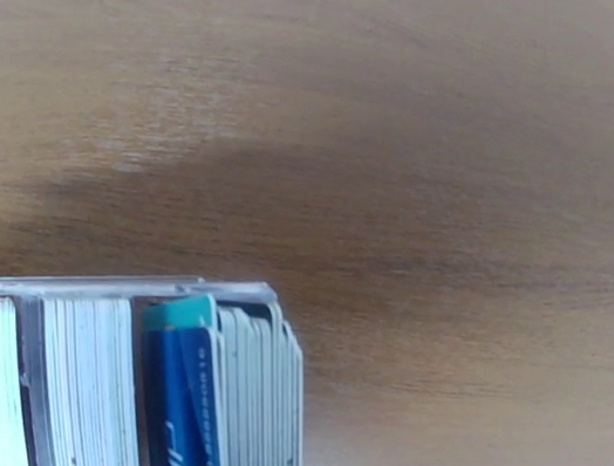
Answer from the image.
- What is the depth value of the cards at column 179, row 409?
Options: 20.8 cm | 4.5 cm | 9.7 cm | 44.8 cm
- 9.7 cm
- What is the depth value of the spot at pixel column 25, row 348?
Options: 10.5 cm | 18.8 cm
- 10.5 cm
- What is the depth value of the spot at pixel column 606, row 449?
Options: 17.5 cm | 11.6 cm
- 17.5 cm
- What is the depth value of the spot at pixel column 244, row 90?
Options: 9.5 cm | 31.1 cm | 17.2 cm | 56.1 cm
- 17.2 cm
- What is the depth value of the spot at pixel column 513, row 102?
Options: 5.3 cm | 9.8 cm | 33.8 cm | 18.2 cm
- 18.2 cm
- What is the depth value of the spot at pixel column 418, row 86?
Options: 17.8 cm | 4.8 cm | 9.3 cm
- 17.8 cm
